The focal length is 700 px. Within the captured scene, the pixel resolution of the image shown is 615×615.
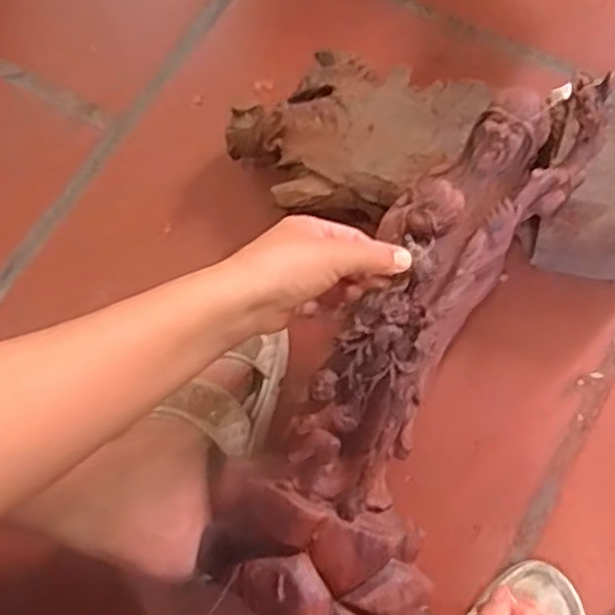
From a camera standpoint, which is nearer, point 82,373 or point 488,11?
point 82,373

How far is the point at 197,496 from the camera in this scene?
0.518 metres

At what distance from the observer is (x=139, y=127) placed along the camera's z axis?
29.14 inches

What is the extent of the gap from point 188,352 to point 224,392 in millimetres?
150

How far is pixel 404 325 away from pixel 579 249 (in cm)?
17.4

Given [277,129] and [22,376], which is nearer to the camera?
[22,376]

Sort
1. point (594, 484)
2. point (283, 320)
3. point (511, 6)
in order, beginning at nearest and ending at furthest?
point (283, 320)
point (594, 484)
point (511, 6)

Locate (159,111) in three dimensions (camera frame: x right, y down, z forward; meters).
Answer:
(-0.139, -0.191, 0.742)

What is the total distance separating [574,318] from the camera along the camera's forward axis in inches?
22.89

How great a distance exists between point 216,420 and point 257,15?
427 mm

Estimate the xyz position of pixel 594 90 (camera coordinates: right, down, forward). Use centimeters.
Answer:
(19.8, -15.0, 46.6)

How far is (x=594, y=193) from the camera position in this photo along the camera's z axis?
52.1 centimetres

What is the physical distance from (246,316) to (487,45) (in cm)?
44.6

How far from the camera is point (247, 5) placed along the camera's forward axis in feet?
2.471

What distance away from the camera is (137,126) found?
0.741 metres

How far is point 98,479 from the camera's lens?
1.607ft

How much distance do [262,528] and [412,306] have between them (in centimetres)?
17.9

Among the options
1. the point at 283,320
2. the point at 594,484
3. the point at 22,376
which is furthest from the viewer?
the point at 594,484

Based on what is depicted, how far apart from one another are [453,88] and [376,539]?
36.3 cm

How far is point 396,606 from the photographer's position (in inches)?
18.01

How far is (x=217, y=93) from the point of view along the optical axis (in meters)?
0.735

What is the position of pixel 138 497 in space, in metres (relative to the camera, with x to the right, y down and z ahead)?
(-0.110, 0.129, 0.498)

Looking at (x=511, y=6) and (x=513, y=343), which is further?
(x=511, y=6)
